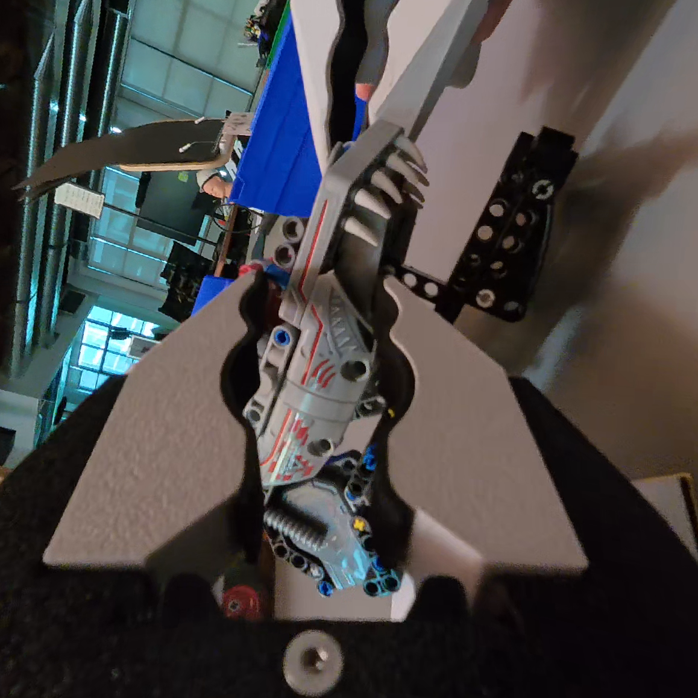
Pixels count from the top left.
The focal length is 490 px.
Input: Am I right that the point at (x=630, y=529) is closer to the camera than the point at (x=452, y=337), or not? Write 1 for yes and 0 for no.
Output: 1
Input: I'd like to know the distance between the point at (x=321, y=607) and the point at (x=559, y=531). Use mm.
Output: It's about 227 mm.
Input: Do you think the point at (x=631, y=169) or the point at (x=583, y=119) is closer to the camera?
Output: The point at (x=631, y=169), by the look of it.
Input: whether the point at (x=321, y=607) is farther from the viewer than the point at (x=559, y=531)
Write 1 for yes and 0 for no.
Output: 1
Input: What's the as-the-crow-flies distance from the point at (x=285, y=405) to the point at (x=583, y=119)? Use mm.
Output: Looks like 151 mm.
